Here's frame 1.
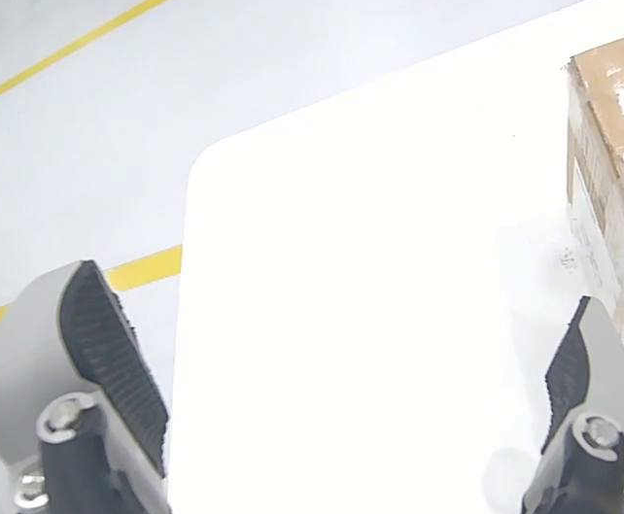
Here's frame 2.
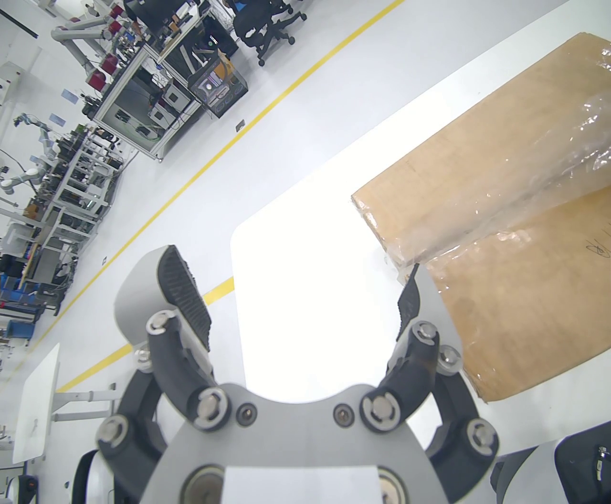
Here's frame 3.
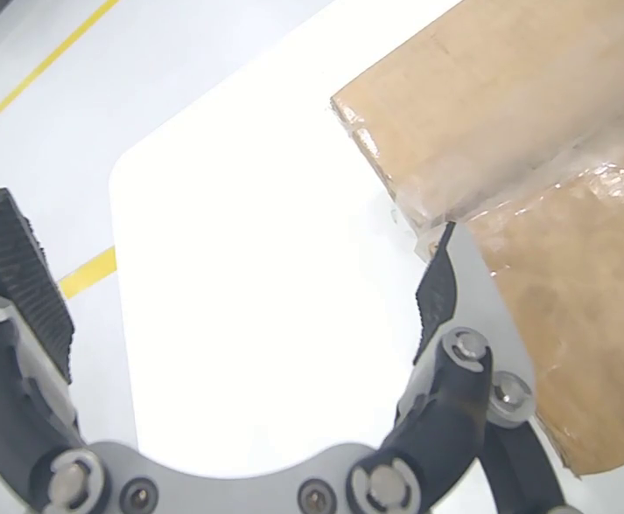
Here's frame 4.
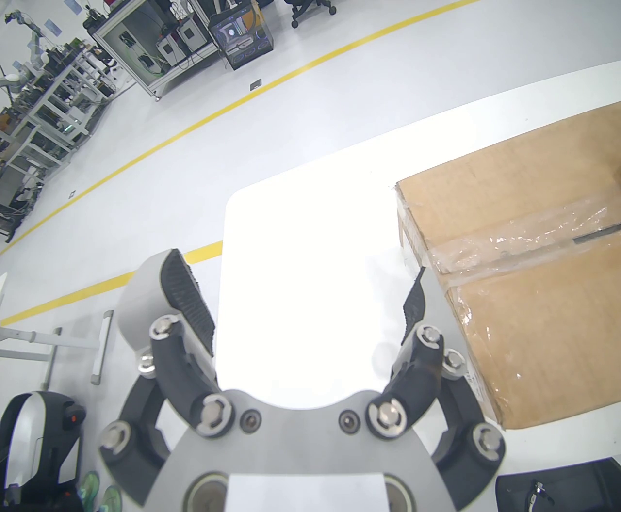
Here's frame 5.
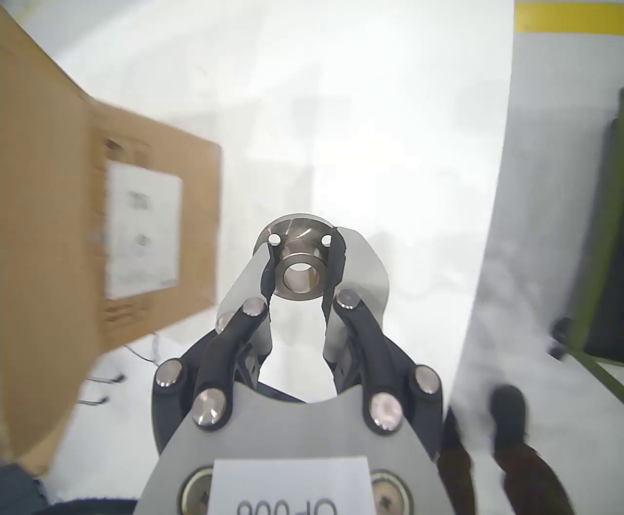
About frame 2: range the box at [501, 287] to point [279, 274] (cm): 41
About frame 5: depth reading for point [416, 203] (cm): 23
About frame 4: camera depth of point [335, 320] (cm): 39
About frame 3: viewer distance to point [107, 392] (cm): 129
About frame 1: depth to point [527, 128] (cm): 44
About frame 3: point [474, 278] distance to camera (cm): 11
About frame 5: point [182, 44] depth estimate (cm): 33
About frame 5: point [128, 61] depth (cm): 38
